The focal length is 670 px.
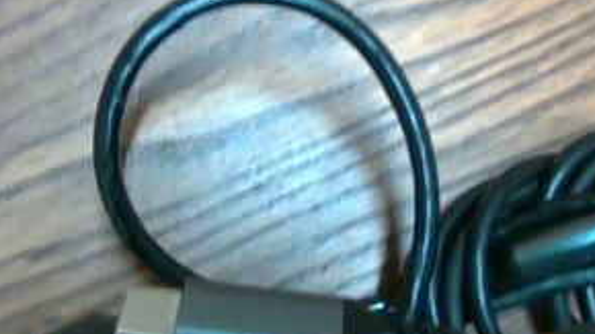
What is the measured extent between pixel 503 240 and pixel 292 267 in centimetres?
4.5

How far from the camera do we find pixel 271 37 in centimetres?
15.4

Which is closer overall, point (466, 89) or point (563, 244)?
point (563, 244)

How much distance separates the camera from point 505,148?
0.507 ft

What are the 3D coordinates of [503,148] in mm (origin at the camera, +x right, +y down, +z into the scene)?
(48, -4, 154)

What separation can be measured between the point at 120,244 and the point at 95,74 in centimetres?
3.8

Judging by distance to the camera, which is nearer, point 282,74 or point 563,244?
point 563,244

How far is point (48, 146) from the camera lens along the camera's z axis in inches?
5.70

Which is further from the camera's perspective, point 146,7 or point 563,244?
point 146,7

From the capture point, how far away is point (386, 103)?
15.4 centimetres

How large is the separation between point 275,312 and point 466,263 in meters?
0.05

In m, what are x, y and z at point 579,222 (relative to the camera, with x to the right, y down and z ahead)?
(0.057, 0.011, 0.131)

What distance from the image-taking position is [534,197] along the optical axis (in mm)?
140

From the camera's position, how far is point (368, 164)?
0.15 m

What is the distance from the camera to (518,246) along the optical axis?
0.13 metres

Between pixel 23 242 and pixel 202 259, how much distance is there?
0.04 m

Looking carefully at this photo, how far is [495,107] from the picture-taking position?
0.16 meters

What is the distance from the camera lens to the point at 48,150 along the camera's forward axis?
0.14 m

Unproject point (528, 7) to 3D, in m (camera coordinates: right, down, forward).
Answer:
(0.056, -0.039, 0.162)

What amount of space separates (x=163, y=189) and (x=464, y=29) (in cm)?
7.9

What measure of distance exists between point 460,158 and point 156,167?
68 millimetres
